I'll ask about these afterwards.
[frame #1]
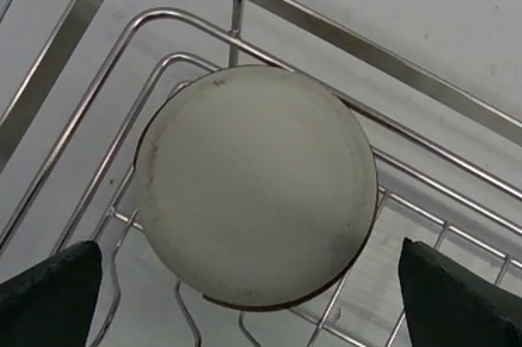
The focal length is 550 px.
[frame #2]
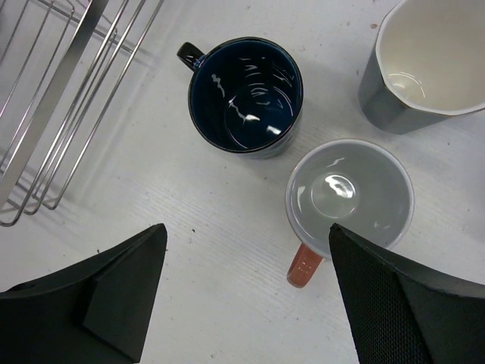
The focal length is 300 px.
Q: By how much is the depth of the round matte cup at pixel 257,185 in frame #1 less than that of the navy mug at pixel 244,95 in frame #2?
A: 159 millimetres
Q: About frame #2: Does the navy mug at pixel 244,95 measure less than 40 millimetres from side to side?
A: No
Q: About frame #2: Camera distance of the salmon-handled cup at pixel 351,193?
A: About 292 millimetres
